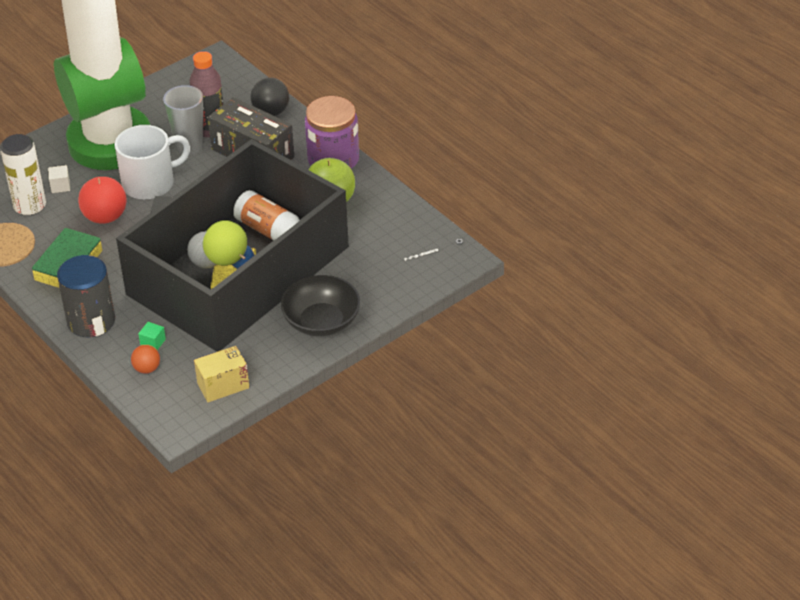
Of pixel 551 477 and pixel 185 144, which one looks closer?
pixel 185 144

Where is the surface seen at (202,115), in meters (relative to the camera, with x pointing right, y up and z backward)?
(-0.329, 0.308, -3.109)

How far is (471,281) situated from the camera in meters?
2.912

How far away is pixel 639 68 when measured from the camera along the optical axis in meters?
4.675

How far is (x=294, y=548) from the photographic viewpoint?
3.617 m

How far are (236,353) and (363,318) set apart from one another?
0.225 metres

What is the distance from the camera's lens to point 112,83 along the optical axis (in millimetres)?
3025

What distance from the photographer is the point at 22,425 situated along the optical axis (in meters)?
3.861

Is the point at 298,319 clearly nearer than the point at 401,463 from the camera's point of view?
Yes

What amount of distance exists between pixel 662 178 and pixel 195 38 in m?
1.281

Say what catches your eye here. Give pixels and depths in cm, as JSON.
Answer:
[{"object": "sponge", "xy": [63, 252], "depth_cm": 293.6}, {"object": "cup", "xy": [186, 116], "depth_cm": 307.5}]

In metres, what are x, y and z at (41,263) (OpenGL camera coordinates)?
(-0.561, 0.057, -2.919)

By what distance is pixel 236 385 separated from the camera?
2741 millimetres

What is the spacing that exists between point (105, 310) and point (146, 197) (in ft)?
1.014

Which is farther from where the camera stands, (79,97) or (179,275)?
(79,97)

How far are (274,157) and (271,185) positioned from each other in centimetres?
6.7

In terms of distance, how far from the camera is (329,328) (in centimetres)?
279.0

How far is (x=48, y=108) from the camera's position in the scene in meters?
4.610
